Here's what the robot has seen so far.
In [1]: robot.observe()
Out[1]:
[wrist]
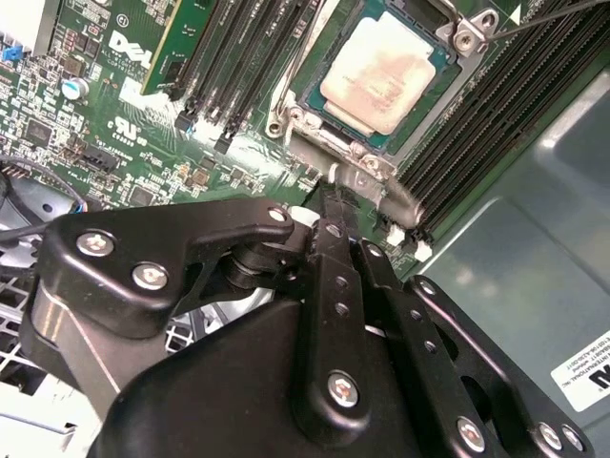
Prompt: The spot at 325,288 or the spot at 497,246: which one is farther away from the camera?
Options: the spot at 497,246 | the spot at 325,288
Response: the spot at 497,246

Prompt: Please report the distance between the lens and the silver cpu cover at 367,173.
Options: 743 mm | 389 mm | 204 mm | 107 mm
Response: 204 mm

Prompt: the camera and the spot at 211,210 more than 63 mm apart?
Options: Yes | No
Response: Yes

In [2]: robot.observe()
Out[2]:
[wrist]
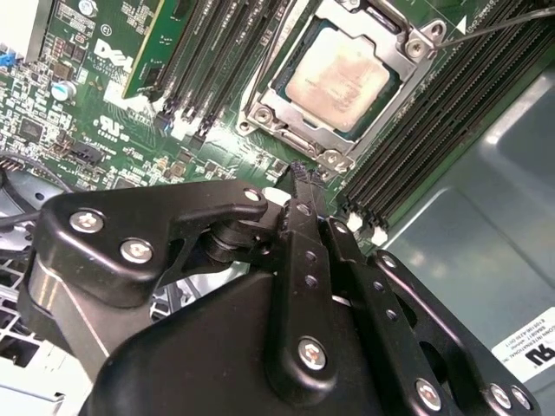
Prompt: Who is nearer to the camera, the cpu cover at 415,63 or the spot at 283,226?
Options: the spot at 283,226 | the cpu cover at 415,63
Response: the spot at 283,226

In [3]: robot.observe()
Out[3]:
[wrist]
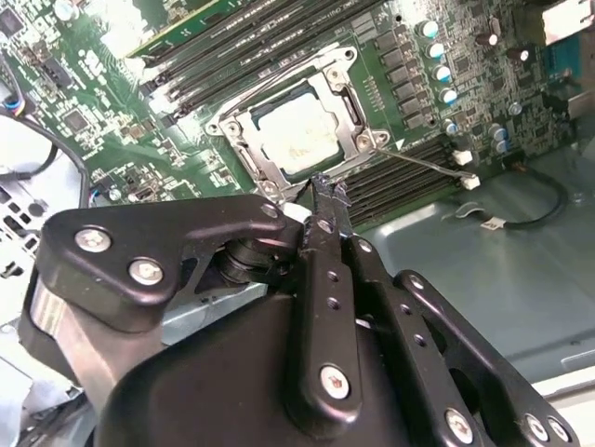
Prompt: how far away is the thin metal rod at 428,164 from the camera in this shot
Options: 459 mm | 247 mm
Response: 247 mm

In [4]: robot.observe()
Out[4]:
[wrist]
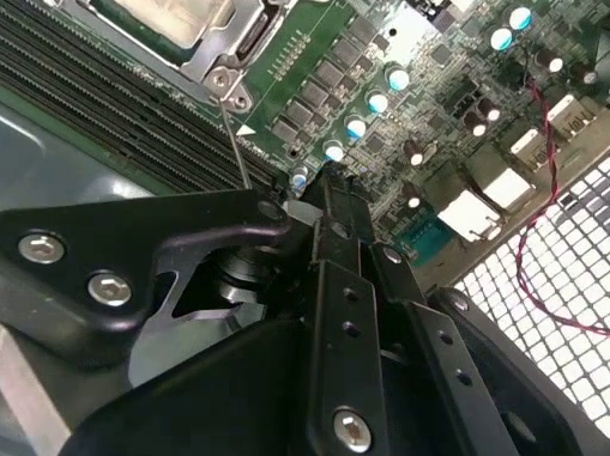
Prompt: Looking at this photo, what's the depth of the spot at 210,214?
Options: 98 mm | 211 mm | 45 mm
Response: 98 mm

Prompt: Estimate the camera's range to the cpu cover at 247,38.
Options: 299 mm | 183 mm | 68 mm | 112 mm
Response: 183 mm

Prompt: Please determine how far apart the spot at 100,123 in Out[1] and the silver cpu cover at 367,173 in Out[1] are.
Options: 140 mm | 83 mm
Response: 140 mm

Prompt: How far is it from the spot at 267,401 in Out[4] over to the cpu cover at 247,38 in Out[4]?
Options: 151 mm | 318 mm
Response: 151 mm

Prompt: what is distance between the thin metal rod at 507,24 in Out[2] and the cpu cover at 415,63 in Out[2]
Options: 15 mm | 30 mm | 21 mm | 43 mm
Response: 43 mm

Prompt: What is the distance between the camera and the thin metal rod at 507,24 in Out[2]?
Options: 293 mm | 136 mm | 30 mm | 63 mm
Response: 136 mm

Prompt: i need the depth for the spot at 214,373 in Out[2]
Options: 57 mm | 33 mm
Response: 57 mm

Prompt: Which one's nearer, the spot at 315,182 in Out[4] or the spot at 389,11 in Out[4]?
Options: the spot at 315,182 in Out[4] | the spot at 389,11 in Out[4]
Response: the spot at 315,182 in Out[4]

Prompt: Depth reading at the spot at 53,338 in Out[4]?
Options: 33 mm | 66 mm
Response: 66 mm

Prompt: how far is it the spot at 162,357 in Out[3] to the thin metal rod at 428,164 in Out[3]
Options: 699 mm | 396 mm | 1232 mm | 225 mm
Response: 225 mm

